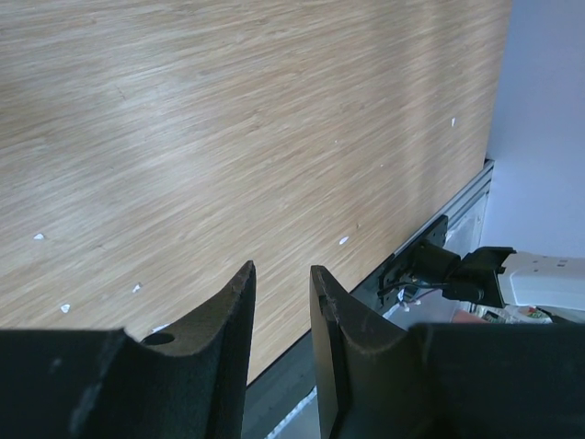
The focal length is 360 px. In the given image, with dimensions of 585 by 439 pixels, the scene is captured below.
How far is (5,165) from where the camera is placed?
189 mm

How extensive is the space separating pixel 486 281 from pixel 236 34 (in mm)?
443

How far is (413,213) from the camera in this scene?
1.837 feet

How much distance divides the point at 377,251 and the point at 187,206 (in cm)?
32.1

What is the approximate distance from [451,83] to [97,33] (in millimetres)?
462

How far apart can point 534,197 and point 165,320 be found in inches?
29.48

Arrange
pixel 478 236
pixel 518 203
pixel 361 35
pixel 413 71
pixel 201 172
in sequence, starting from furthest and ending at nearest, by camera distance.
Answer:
pixel 478 236
pixel 518 203
pixel 413 71
pixel 361 35
pixel 201 172

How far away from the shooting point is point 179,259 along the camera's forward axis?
0.286 m

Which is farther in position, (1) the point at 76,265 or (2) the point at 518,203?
(2) the point at 518,203

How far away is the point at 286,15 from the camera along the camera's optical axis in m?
0.281

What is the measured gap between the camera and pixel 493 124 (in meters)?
0.705

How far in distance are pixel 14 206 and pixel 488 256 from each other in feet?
1.783

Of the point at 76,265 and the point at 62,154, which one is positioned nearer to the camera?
the point at 62,154

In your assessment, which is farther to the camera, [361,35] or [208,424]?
[361,35]

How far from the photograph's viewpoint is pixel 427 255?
57.4cm

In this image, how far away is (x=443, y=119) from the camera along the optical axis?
52.8cm

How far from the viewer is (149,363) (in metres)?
0.041

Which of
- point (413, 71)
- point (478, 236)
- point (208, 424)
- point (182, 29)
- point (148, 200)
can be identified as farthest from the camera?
point (478, 236)

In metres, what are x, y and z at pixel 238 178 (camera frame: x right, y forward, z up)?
(-0.045, 0.300, 0.034)

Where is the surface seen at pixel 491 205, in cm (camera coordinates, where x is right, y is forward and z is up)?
(44.4, 80.1, 3.1)

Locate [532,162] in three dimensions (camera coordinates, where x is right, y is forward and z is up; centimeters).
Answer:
(46.6, 69.6, 11.1)

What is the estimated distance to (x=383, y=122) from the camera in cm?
42.2

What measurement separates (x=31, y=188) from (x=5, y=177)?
1.3 cm
